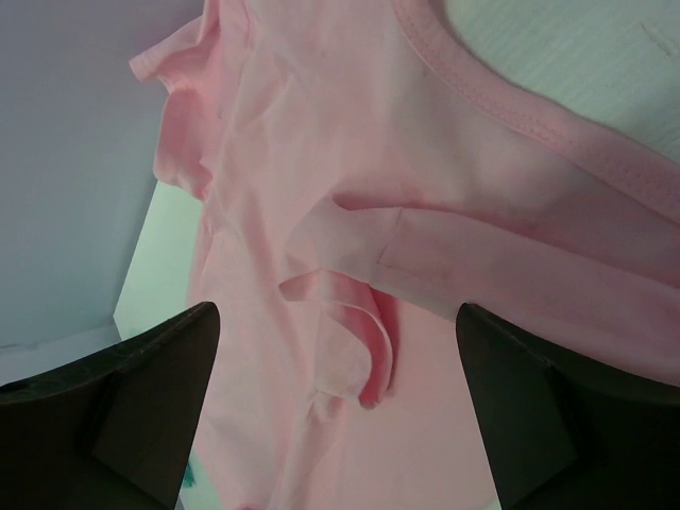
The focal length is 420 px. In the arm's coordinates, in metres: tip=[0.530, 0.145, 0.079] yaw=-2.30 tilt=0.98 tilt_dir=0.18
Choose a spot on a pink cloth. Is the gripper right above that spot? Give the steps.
Pink cloth: pixel (384, 186)
Where the gripper would land: (416, 273)
Offset right in the image ≈ -0.044 m
Offset up in the image ≈ 0.029 m
Image right, in the arm's axes = (cos(yaw), sin(yaw)) = (cos(-2.30), sin(-2.30)) = (-0.666, -0.746)
Image up, in the arm's axes = (-sin(yaw), cos(yaw)) = (0.746, -0.666)
Move = offset right × image right + offset up × image up = -0.044 × (-0.666, -0.746) + 0.029 × (0.746, -0.666) = (0.051, 0.014) m
Target = tip + move = (0.530, 0.145) + (0.051, 0.014) = (0.581, 0.159) m
Distance to move = √(0.051² + 0.014²) = 0.053 m
Lined up (within 0.02 m)? 0.053 ≥ 0.02, so no
